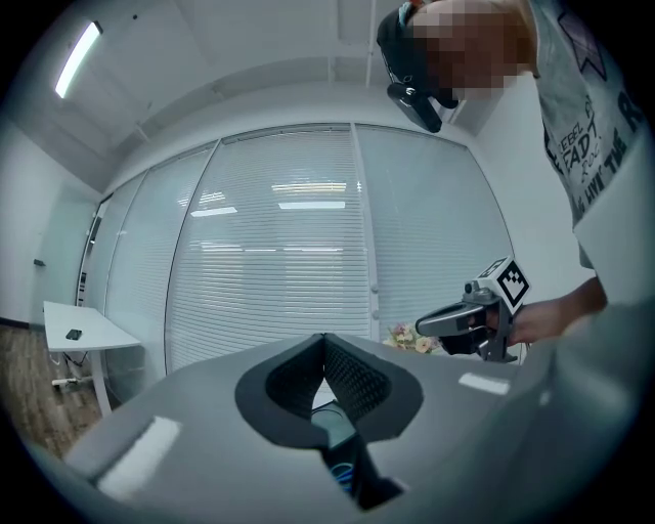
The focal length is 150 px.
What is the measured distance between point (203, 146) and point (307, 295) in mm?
1620

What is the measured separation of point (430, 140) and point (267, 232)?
4.802 ft

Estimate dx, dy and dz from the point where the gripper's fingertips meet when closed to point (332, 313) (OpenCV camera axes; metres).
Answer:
(0.025, 0.176, 0.513)

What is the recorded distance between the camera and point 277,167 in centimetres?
86.3

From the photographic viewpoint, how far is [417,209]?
2.463ft

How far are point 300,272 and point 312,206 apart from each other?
34.7 cm

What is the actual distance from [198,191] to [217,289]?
0.729m

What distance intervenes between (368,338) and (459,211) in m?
0.905

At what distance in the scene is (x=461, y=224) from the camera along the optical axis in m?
0.721

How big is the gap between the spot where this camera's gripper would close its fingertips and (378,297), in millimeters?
560

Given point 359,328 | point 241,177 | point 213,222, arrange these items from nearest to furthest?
1. point 359,328
2. point 213,222
3. point 241,177

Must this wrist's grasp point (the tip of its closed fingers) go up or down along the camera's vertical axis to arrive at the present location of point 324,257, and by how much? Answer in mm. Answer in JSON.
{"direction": "up", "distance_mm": 60}

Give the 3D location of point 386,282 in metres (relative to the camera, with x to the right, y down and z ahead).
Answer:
(0.274, 0.106, 0.649)

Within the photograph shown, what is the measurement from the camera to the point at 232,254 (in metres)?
0.709

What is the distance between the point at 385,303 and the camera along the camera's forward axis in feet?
2.048

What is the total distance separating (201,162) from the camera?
3.101 feet

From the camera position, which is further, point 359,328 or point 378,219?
point 378,219

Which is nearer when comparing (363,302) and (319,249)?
(363,302)

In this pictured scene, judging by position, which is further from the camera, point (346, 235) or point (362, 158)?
point (362, 158)

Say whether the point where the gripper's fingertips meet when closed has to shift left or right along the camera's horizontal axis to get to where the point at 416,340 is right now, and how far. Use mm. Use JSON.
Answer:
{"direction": "right", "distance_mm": 235}

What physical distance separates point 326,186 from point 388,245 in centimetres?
45.0

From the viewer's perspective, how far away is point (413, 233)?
710 millimetres

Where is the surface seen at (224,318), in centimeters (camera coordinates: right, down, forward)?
(-46.7, 28.2, 62.7)

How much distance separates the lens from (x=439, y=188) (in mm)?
793

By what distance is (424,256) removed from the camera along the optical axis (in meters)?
0.677

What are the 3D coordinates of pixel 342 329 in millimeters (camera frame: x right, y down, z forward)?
(75, 290, 604)

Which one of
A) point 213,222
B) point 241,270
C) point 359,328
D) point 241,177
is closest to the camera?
point 359,328
